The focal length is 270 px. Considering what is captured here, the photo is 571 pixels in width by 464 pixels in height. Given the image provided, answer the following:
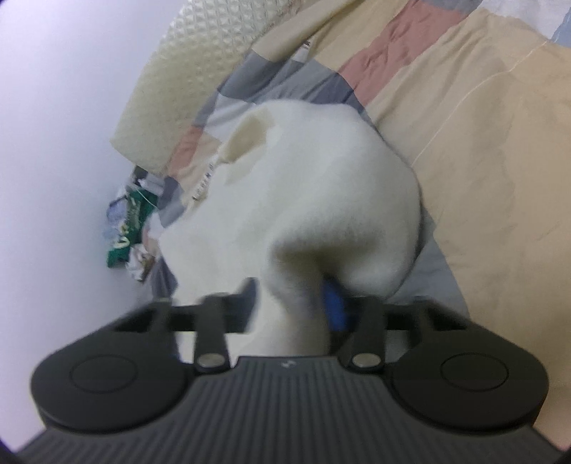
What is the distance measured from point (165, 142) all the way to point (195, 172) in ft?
1.616

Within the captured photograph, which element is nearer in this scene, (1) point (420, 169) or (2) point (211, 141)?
(1) point (420, 169)

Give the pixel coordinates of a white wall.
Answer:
[54, 143]

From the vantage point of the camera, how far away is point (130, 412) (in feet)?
0.112

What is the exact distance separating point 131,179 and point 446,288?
1679 mm

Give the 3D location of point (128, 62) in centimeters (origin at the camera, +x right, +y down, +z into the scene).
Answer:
(-79.2, -78.0, 94.9)

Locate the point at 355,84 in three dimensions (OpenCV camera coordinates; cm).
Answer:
(10.9, -22.8, 39.1)

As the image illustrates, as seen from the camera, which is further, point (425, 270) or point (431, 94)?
point (431, 94)

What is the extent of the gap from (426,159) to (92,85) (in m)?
1.553

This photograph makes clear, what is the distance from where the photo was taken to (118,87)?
1026 millimetres

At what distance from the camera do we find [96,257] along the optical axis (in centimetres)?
124.2

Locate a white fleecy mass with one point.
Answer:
(303,200)

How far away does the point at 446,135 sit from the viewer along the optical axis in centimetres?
19.4

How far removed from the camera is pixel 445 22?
0.899ft

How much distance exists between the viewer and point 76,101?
1010mm

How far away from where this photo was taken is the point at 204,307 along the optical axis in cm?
8.6

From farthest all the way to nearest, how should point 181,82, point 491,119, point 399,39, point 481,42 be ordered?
1. point 181,82
2. point 399,39
3. point 481,42
4. point 491,119

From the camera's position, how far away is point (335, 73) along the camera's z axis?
1.509 ft

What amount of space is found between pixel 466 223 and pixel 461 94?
136 mm
